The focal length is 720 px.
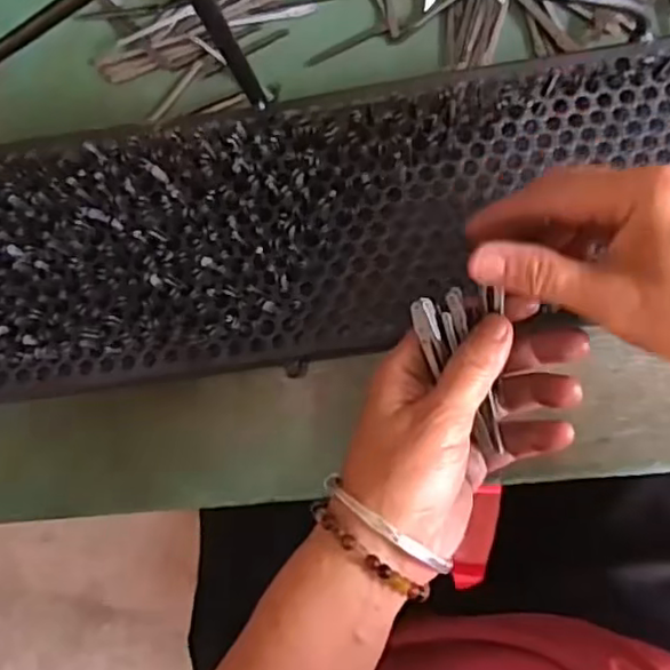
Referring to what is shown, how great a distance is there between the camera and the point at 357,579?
0.300 m

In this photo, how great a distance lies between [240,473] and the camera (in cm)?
44.8

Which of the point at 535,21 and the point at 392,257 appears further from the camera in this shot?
the point at 535,21

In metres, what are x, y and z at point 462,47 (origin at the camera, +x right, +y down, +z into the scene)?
(0.081, -0.183, 0.443)

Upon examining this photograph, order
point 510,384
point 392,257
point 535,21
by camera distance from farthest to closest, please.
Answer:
point 535,21, point 392,257, point 510,384

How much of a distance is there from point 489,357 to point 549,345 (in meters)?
0.037

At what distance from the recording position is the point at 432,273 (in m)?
0.368

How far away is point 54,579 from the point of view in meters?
1.114

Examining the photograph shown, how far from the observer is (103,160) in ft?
1.247

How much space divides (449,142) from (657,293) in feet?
0.469

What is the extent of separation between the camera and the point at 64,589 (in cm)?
111.5

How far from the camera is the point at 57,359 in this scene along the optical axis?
15.26 inches

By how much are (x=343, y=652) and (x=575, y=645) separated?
0.157 meters

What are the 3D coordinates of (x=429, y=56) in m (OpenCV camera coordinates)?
(0.060, -0.179, 0.447)

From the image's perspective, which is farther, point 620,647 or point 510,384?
point 620,647

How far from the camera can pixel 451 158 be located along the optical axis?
0.375 meters

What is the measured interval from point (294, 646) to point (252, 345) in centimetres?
14.9

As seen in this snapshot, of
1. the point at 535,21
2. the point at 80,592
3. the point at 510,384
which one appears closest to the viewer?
the point at 510,384

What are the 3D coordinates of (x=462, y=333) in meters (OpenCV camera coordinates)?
(0.058, -0.002, 0.333)

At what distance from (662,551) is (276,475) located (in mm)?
241

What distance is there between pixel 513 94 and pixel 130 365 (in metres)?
0.250

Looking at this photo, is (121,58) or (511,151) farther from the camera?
(121,58)

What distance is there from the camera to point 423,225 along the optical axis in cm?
37.4
